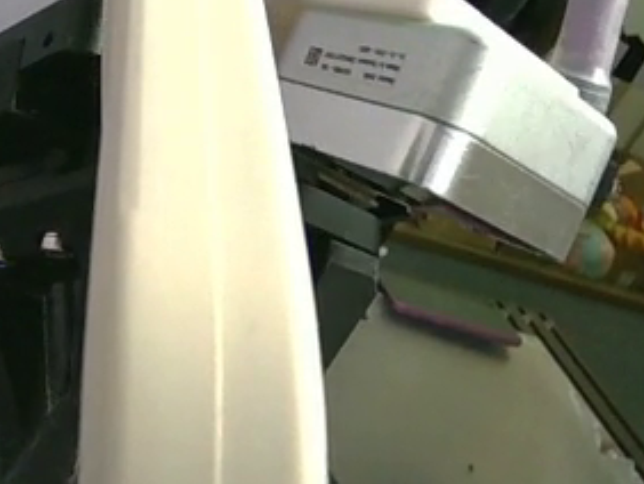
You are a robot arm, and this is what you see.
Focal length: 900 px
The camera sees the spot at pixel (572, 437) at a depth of 33.5 inches.
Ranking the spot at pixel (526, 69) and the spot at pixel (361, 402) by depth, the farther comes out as the spot at pixel (361, 402).
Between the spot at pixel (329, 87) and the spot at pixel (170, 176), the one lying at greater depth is the spot at pixel (329, 87).
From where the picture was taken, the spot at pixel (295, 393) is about 2.5 inches away.
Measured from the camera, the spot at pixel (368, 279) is 7.9 inches away.
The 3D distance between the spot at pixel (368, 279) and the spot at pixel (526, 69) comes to 3.1 inches.
